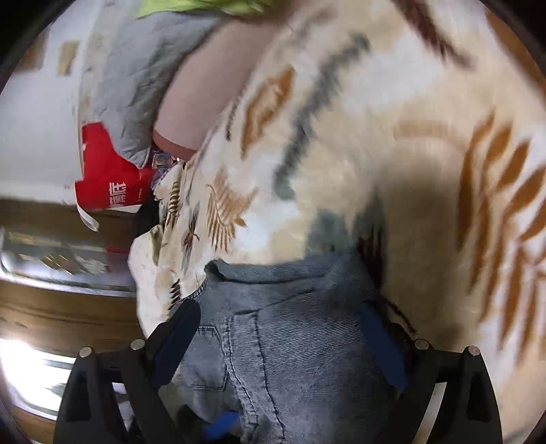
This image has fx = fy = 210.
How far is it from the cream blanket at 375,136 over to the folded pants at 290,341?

Estimated: 157 mm.

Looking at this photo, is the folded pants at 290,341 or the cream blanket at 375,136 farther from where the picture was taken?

Probably the folded pants.

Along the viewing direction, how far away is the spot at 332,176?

Around 155 mm.

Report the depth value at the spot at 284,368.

Its depth is about 145 mm.

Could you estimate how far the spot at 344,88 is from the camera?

Roughly 138 mm from the viewpoint.

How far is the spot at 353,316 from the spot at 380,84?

It comes to 164 mm.

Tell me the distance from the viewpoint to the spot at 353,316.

I'd say 117 mm.

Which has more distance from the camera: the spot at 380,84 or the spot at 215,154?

That's the spot at 215,154.

